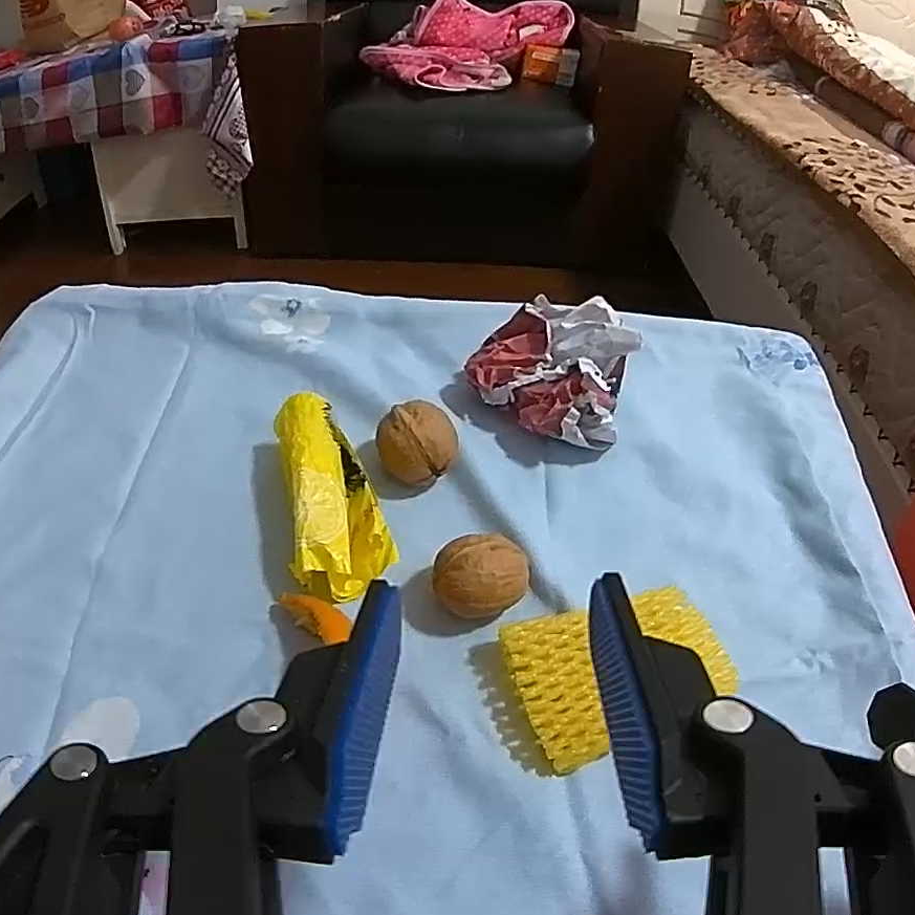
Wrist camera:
Q: Swinging the camera left or right: which one points it more at the light blue cloth near (x=81, y=570)?
A) right
B) left
A: B
Q: Is a small rightward camera yaw a good way to centre the light blue cloth near (x=81, y=570)?
A) yes
B) no
A: B
Q: Suppose a straight sweep across the picture passes the yellow wrapper near (x=343, y=546) and then the pink-and-white wrapper near (x=552, y=367). Does it end on the right or left side?
A) left
B) right
A: B
